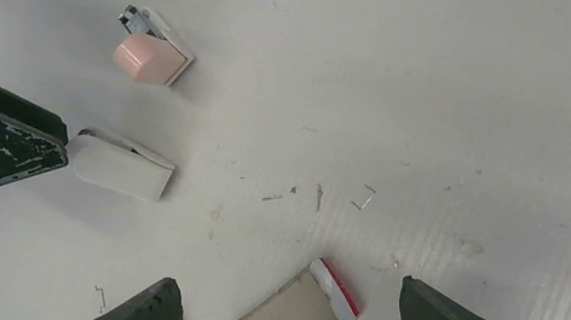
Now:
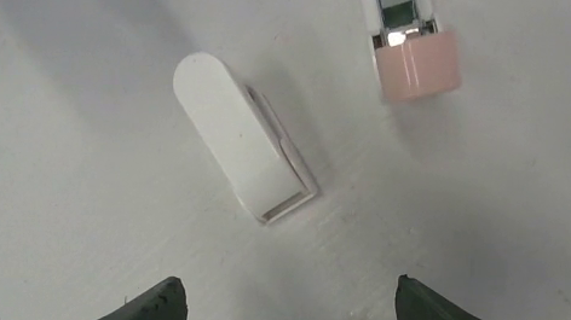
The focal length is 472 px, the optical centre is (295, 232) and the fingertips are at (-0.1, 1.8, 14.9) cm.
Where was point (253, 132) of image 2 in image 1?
[127, 161]
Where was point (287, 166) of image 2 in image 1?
[154, 164]
